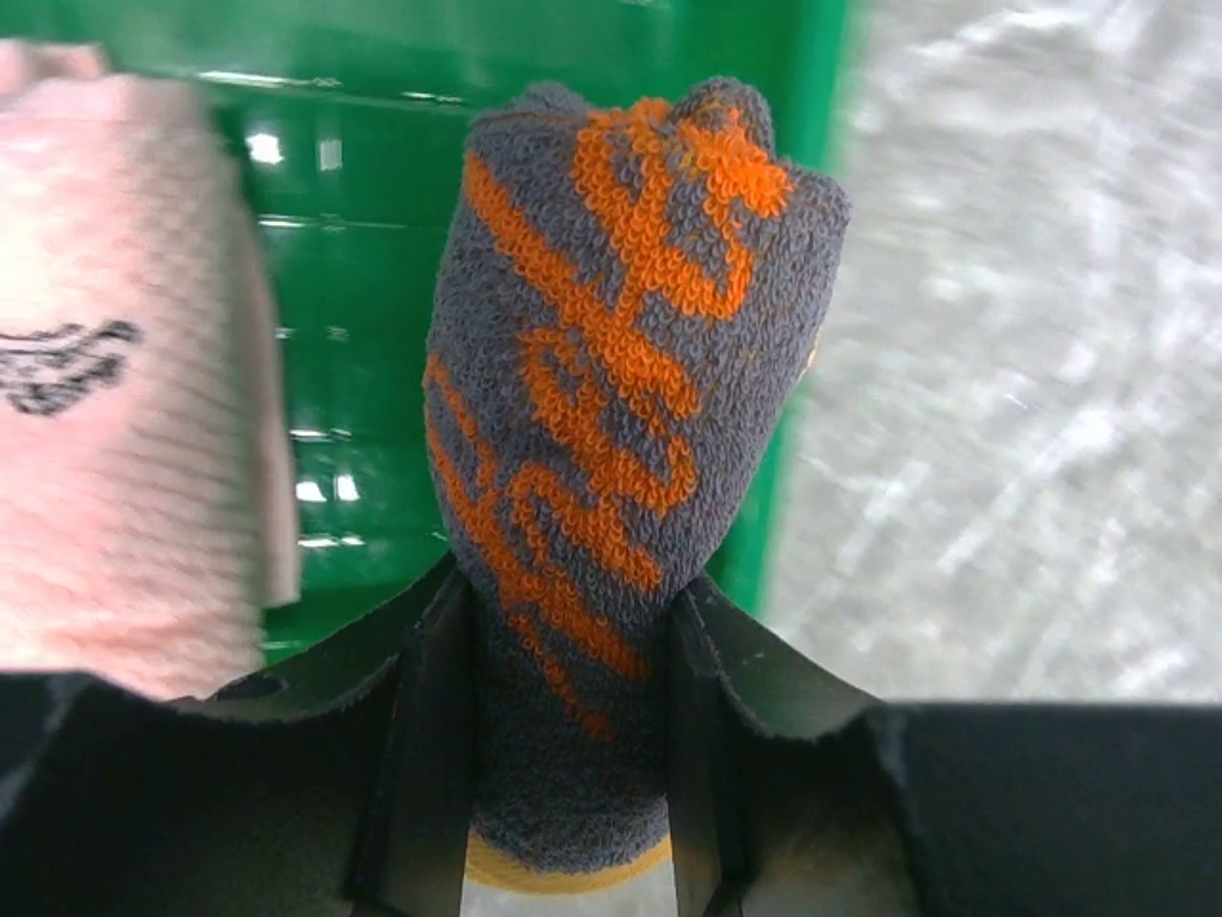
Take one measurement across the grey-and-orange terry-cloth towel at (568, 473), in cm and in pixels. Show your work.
Actual span ≈ 4.5 cm
Edges: (428, 445), (737, 508)
Span in the image = √((737 - 428)² + (508 - 445)²) = 315 px
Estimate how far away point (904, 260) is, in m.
0.231
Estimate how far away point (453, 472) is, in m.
0.106
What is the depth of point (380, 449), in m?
0.199
